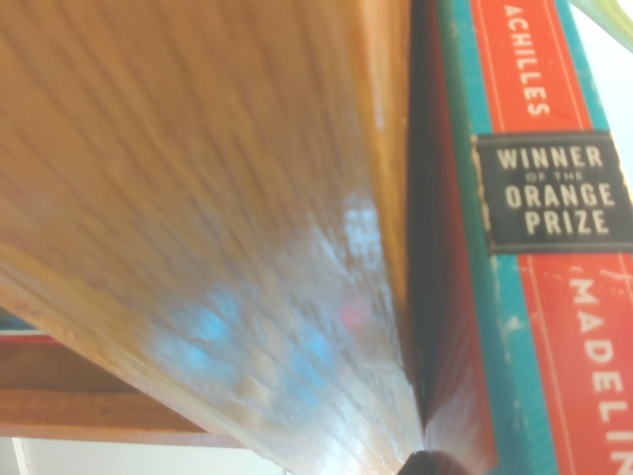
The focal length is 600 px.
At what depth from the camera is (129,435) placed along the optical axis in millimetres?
307

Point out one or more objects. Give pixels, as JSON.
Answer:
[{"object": "top board", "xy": [198, 198]}]

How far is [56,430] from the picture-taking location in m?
0.312

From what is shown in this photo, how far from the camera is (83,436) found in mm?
313
